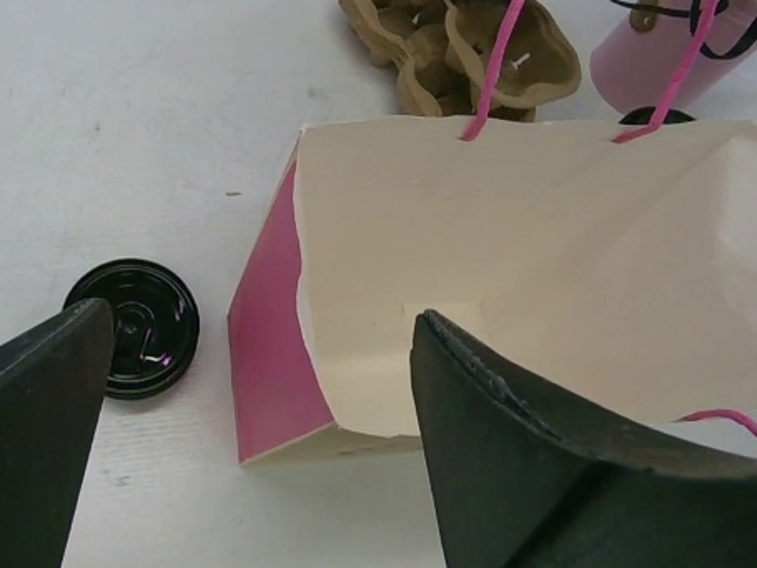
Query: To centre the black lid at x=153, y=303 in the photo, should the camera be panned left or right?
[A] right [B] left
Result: [B]
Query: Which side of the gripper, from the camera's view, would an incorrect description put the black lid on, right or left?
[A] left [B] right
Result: [B]
